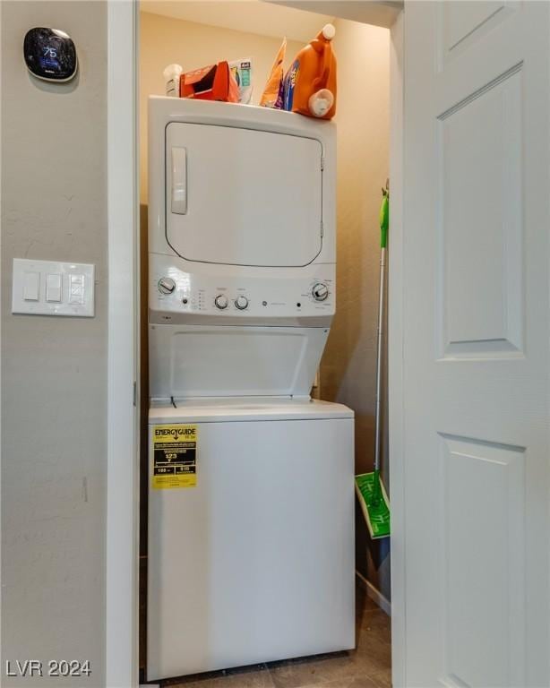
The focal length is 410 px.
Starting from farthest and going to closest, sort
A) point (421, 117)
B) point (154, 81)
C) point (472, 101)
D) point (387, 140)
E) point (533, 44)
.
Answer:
point (154, 81) > point (387, 140) > point (421, 117) > point (472, 101) > point (533, 44)

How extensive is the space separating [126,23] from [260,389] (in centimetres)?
125

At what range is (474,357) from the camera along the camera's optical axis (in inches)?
37.6

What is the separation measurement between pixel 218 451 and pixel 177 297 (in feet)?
1.81

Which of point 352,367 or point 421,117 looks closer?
point 421,117

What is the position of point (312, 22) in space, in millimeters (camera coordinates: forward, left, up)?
(2264, -204, 1759)

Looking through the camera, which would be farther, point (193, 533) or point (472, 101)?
point (193, 533)

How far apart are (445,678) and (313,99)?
6.02 ft

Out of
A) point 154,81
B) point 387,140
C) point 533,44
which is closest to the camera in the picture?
point 533,44

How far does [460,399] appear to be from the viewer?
0.99 meters

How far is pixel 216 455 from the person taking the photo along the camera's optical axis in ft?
4.42

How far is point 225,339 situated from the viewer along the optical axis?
1.59m

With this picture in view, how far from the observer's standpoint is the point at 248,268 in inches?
61.0

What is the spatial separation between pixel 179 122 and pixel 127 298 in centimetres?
82

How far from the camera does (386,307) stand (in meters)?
1.78

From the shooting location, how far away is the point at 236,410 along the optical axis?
1446mm

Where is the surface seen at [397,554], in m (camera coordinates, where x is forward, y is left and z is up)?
(1.23, -0.36, -0.63)

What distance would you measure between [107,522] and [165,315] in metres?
0.72

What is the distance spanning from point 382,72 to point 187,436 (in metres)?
1.77

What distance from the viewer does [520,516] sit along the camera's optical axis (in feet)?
2.72

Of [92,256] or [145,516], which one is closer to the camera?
[92,256]

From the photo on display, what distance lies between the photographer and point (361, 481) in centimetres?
172

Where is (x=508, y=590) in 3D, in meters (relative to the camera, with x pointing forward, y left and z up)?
(0.85, -0.48, -0.51)
